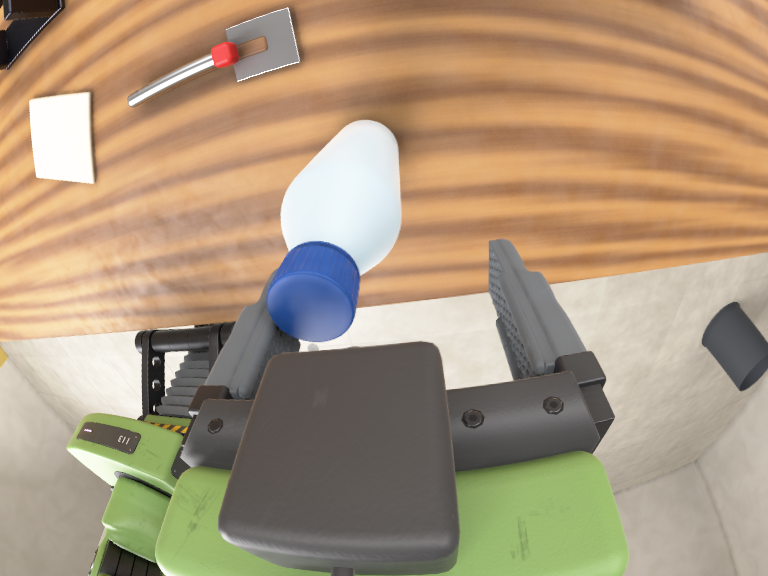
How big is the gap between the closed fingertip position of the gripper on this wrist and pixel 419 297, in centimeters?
27.8

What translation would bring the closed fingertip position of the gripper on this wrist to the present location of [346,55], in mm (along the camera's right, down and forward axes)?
(-40, -219, 112)

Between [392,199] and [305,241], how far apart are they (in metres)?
0.054

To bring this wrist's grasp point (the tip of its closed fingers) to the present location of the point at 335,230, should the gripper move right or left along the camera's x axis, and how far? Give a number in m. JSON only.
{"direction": "left", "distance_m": 0.023}

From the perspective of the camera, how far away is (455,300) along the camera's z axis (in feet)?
4.528

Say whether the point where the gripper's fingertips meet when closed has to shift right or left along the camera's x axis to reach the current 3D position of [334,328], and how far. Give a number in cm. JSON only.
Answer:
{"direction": "left", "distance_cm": 2.1}

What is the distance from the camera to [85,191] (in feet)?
1.122

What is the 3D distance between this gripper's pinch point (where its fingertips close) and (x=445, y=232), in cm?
23.8

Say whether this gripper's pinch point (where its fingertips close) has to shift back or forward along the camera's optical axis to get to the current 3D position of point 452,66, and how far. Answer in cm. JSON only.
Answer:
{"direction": "forward", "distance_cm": 11.5}

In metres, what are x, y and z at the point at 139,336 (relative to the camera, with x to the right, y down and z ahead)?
(-0.500, 0.099, 0.560)

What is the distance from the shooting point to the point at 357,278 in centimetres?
12.5

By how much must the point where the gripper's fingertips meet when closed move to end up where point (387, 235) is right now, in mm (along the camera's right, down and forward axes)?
(-2, -21, 4)

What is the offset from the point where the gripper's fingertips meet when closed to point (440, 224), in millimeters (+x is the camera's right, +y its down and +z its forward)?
(60, -67, 215)

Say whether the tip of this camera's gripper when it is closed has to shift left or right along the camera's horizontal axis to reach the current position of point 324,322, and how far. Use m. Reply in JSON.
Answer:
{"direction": "left", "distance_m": 0.025}

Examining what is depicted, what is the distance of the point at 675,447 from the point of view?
8.228 ft

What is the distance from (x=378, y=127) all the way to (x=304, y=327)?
0.740 ft

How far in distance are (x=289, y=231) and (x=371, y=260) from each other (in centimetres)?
4.0

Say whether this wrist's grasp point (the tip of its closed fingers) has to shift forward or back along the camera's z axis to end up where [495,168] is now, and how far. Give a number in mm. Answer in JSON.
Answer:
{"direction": "forward", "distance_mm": 174}

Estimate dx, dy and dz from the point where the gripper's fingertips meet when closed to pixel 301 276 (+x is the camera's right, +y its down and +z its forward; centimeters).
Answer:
(-3.0, 0.1, -5.2)

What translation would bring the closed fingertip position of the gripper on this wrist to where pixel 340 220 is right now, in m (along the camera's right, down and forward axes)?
(-0.022, -0.023, -0.021)
